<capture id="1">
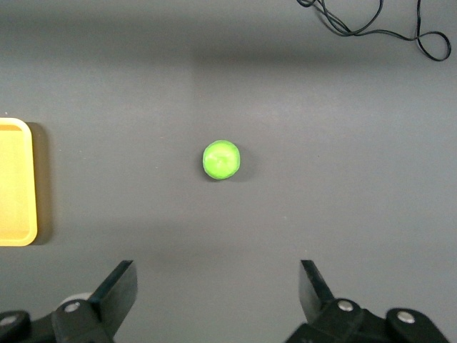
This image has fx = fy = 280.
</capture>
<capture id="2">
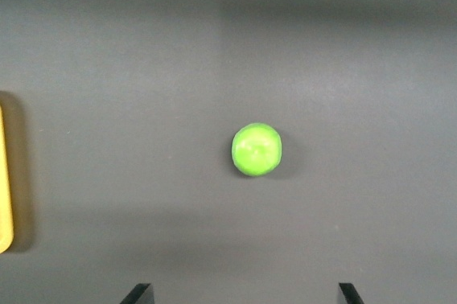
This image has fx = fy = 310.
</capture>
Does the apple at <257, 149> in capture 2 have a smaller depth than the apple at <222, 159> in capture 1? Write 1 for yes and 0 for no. 1
